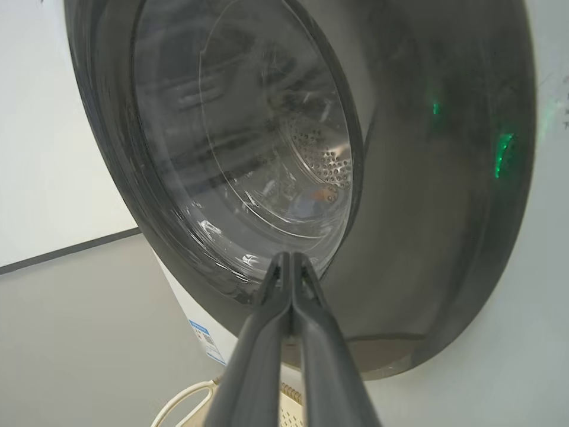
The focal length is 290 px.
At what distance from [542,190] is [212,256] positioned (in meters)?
0.33

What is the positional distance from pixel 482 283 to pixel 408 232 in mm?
41

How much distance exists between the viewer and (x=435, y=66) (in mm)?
117

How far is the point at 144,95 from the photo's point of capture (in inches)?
13.27

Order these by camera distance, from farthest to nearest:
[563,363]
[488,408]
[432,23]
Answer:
1. [488,408]
2. [563,363]
3. [432,23]

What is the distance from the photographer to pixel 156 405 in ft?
1.78

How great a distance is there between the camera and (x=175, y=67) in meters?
0.31

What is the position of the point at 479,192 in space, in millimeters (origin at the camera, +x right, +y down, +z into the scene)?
(86, -9, 127)

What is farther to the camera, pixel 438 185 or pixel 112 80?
pixel 112 80

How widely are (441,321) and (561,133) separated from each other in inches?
4.34

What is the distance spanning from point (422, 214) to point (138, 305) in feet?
3.01

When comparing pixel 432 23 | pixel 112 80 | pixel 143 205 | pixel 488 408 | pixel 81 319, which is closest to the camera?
pixel 432 23

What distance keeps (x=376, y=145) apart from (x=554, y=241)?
111 millimetres

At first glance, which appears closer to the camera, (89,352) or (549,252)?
(549,252)

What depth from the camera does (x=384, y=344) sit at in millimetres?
195

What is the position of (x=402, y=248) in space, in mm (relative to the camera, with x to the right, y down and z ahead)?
(66, 20, 163)

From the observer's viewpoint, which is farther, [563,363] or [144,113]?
[144,113]

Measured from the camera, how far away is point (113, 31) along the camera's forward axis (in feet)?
0.95

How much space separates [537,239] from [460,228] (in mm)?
61

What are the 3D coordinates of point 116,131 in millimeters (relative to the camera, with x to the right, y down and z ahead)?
(-217, -105, 366)

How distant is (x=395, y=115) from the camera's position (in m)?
0.14

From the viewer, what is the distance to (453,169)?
0.13m

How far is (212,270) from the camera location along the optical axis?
0.37 m
